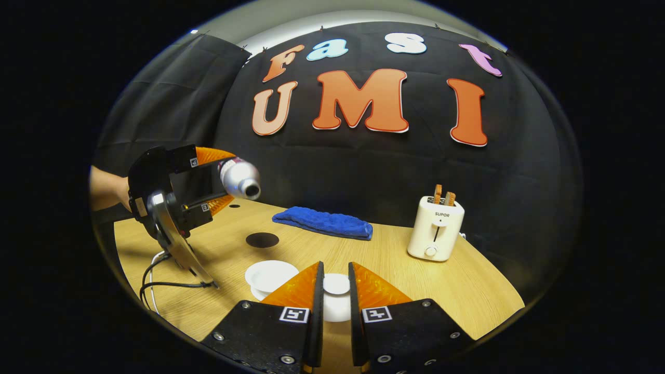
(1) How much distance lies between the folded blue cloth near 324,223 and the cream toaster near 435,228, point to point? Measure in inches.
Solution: 14.1in.
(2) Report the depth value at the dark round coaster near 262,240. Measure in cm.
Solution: 43.1cm.
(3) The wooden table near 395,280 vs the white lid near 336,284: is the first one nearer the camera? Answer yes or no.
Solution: No.
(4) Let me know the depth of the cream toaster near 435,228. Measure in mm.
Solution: 326mm.
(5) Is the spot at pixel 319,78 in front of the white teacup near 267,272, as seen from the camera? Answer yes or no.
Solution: No.
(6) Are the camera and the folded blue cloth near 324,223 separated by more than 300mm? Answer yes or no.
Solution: Yes.
